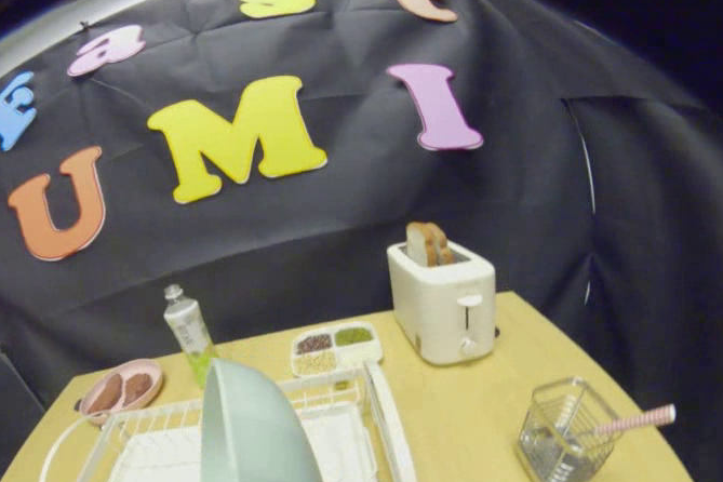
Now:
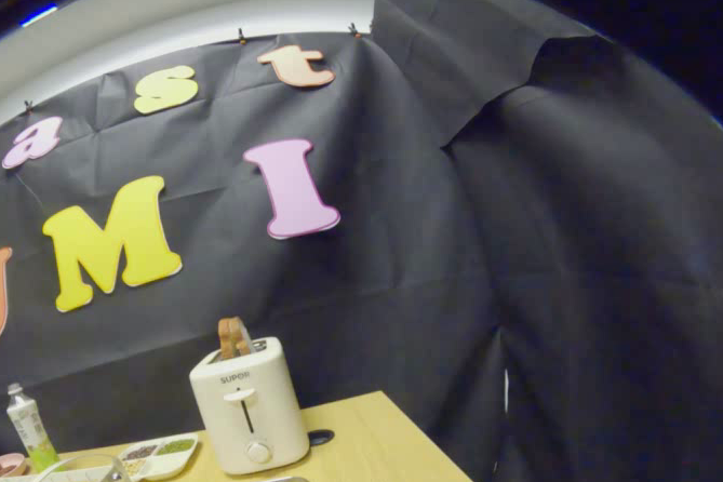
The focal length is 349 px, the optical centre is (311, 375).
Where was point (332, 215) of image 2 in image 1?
[476, 137]
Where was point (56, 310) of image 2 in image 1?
[174, 202]
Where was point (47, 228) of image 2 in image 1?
[153, 123]
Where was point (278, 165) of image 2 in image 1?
[423, 86]
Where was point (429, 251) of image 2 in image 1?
[545, 180]
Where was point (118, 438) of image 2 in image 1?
[252, 327]
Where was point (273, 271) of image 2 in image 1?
[422, 176]
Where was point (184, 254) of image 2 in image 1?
[328, 151]
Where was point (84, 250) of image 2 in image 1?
[208, 142]
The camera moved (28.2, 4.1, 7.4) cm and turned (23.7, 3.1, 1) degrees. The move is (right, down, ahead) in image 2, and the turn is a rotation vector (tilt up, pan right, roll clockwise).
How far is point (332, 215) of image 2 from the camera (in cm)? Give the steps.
In image 1: (476, 137)
Lens distortion: too large to triangulate
Depth by eye ≈ 71.1 cm
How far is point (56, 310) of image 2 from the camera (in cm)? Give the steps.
In image 1: (174, 202)
Lens distortion: too large to triangulate
Depth by eye ≈ 67.4 cm
